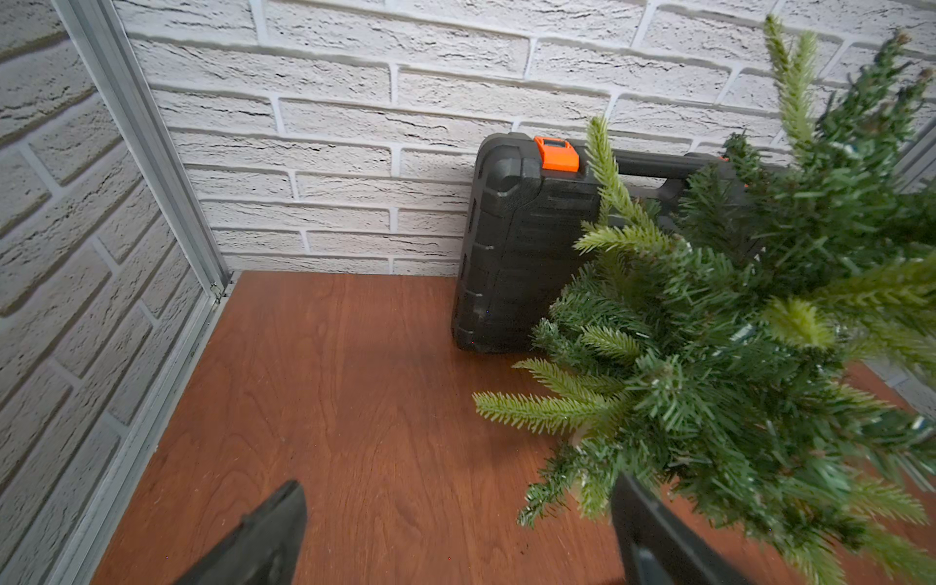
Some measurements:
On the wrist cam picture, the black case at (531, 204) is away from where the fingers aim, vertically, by 2.3 cm up.
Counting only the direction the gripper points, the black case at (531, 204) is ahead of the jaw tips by 26.1 cm.
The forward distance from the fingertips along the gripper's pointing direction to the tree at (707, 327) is 11.8 cm.
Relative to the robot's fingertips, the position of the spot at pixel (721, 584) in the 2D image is lower.
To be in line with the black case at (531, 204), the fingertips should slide 6.9 cm right.
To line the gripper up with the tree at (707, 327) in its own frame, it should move 15.7 cm right and 2.1 cm down.
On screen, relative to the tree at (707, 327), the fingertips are lower.
